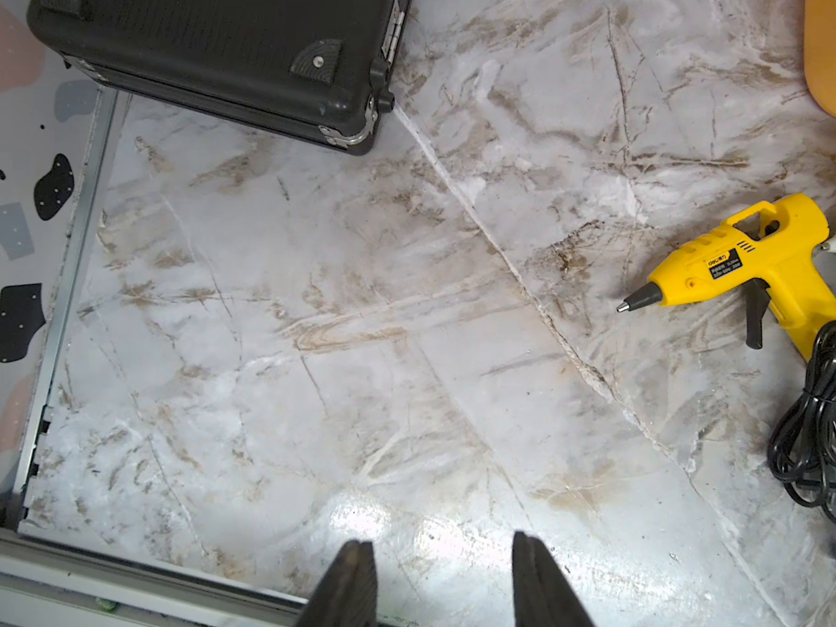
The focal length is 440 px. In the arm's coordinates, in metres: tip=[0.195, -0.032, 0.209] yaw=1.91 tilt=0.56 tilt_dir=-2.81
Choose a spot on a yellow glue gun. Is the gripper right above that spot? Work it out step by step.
Yellow glue gun: at (723, 259)
Going straight down, the gripper lands at: (446, 419)
Error right in the picture ≈ 0.170 m
Error up in the picture ≈ 0.094 m
Picture right, in the arm's axes = (cos(yaw), sin(yaw)) = (cos(1.91), sin(1.91)) = (-0.333, 0.943)
Picture up, in the arm's axes = (-sin(yaw), cos(yaw)) = (-0.943, -0.333)
Move = error right · picture right + error up · picture up = 0.170 · (-0.333, 0.943) + 0.094 · (-0.943, -0.333) = (-0.145, 0.129) m
Target = tip + move = (0.195, -0.032) + (-0.145, 0.129) = (0.050, 0.097) m
Length of the move = √((-0.145)² + 0.129²) = 0.194 m
Lined up (within 0.02 m)? 0.194 ≥ 0.02, so no
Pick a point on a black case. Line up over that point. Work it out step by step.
Black case: at (228, 8)
Going straight down, the gripper lands at: (446, 419)
Error right in the picture ≈ -0.125 m
Error up in the picture ≈ 0.229 m
Picture right, in the arm's axes = (cos(yaw), sin(yaw)) = (cos(1.91), sin(1.91)) = (-0.333, 0.943)
Picture up, in the arm's axes = (-sin(yaw), cos(yaw)) = (-0.943, -0.333)
Move = error right · picture right + error up · picture up = -0.125 · (-0.333, 0.943) + 0.229 · (-0.943, -0.333) = (-0.174, -0.194) m
Target = tip + move = (0.195, -0.032) + (-0.174, -0.194) = (0.021, -0.226) m
Length of the move = √((-0.174)² + (-0.194)²) = 0.261 m
Lined up to begin with (within 0.02 m)? 0.261 ≥ 0.02, so no
